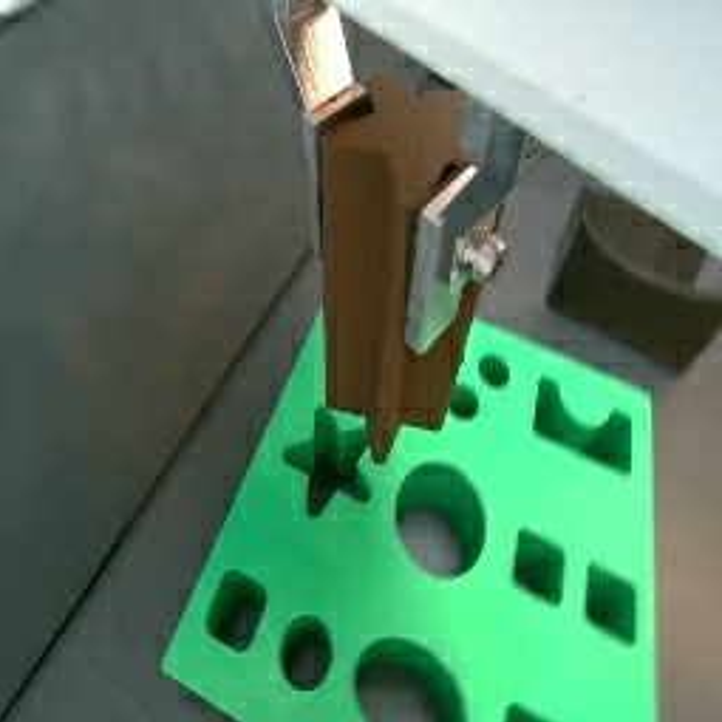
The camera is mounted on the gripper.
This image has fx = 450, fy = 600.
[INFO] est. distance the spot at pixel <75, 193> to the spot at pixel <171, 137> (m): 0.08
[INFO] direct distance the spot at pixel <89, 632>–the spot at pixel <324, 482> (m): 0.16
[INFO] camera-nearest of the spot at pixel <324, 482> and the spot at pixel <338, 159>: spot at pixel <338, 159>
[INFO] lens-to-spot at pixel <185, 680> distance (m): 0.21
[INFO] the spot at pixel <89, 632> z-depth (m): 0.26
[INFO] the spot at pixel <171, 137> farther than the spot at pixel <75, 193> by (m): 0.05
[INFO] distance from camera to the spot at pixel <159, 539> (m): 0.29
